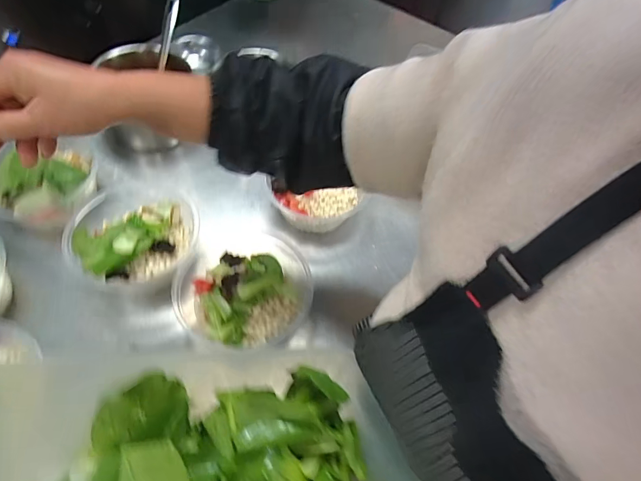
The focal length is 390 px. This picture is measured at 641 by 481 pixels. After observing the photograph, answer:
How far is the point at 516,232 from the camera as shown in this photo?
0.222m

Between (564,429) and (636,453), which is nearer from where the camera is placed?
(636,453)

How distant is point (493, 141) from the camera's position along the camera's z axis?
227 mm

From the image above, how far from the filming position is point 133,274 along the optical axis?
19.61 inches

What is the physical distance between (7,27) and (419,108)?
1500 mm

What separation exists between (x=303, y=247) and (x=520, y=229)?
40.5cm

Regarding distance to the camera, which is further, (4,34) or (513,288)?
(4,34)

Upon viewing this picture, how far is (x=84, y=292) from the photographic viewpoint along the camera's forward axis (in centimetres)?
57.1

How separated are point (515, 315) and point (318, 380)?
198mm

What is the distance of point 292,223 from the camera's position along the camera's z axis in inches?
24.40

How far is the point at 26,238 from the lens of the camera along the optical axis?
565mm

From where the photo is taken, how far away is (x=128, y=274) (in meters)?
0.497

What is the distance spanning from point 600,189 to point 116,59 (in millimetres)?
742

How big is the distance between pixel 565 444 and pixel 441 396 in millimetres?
70

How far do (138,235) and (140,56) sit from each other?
38.0 centimetres

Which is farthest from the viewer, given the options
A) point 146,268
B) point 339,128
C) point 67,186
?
point 67,186

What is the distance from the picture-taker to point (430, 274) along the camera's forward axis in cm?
26.2

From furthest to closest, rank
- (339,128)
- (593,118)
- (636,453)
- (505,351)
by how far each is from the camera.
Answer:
(339,128) > (505,351) > (593,118) > (636,453)

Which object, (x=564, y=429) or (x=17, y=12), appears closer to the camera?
(x=564, y=429)

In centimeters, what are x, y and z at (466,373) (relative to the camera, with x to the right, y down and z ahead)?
(8.8, 8.0, 23.6)

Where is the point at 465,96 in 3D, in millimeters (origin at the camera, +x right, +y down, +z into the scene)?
(90, -90, 246)

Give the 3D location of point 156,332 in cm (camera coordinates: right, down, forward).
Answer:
(-21.8, 12.2, 51.6)

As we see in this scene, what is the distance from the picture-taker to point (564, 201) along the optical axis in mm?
203
